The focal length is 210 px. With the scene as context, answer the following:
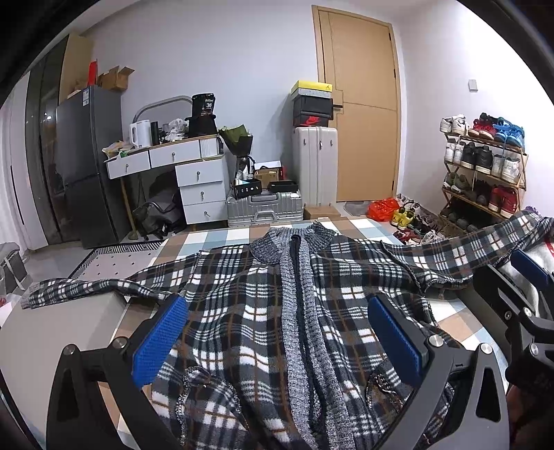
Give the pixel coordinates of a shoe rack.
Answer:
(485, 173)

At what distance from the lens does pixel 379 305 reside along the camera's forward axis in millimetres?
99

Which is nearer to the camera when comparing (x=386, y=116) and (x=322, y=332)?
(x=322, y=332)

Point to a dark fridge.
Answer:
(90,166)

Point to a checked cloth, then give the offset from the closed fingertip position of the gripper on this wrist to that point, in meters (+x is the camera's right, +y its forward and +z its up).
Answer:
[222,239], offset (-0.139, 0.401, 0.029)

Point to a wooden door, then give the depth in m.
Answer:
(360, 104), 1.645 m

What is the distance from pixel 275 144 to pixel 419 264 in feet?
5.61

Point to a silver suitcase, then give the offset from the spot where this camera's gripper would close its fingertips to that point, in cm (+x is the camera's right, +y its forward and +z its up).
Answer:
(263, 208), offset (-8.1, 116.0, 20.9)

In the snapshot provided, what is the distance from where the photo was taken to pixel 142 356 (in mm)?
63

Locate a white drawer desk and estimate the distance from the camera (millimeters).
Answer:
(194, 173), 1299 millimeters

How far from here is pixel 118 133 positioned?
4.630 ft

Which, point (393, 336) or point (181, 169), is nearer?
point (393, 336)

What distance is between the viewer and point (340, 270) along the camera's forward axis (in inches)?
13.76

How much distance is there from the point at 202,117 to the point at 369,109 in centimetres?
152.6

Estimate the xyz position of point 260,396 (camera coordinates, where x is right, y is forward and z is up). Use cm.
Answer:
(-1.6, 16.5, -15.4)

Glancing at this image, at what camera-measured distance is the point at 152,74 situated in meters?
1.30

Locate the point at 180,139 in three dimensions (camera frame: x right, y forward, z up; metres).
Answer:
(-0.636, 1.217, 0.645)

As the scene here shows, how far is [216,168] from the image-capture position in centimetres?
130.3

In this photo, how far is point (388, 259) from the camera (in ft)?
1.26

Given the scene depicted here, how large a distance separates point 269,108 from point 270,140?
0.29m

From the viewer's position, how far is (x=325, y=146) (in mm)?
1398

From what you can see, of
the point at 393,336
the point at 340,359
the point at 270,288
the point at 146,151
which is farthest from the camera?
the point at 146,151

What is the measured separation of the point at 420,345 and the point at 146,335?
11.3 centimetres
